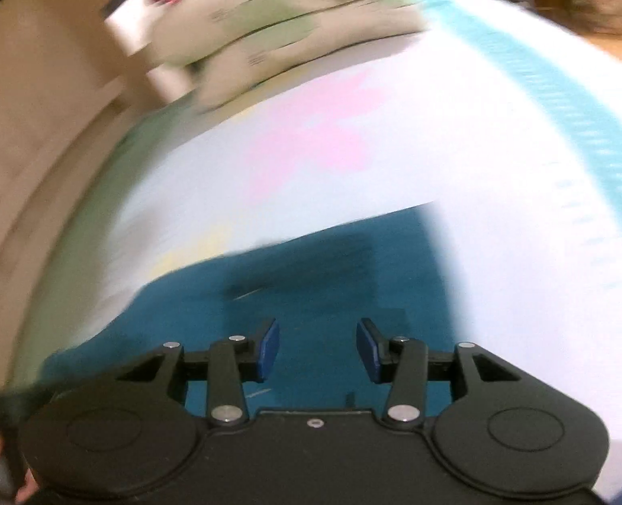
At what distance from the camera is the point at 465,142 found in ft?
0.851

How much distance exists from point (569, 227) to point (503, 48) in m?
0.368

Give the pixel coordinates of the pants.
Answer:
(314, 274)

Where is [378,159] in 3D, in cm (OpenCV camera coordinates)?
(6.9, -9.7, 29.8)

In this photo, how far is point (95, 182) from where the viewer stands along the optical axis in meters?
0.807

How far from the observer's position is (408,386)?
68mm

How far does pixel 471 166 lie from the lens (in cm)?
24.1

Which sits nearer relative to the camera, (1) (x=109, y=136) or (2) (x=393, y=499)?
(2) (x=393, y=499)

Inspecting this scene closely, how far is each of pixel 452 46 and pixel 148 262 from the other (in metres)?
0.598

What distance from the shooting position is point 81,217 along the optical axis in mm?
720

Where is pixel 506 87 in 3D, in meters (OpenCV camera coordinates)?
(0.243, -0.212, 0.276)

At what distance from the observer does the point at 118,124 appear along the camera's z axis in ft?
2.984

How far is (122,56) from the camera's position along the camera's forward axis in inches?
32.26

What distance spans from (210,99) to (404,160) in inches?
20.71

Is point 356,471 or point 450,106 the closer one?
point 356,471

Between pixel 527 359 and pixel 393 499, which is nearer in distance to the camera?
pixel 393 499

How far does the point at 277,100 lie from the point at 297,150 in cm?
20.8

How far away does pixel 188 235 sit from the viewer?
0.378 metres
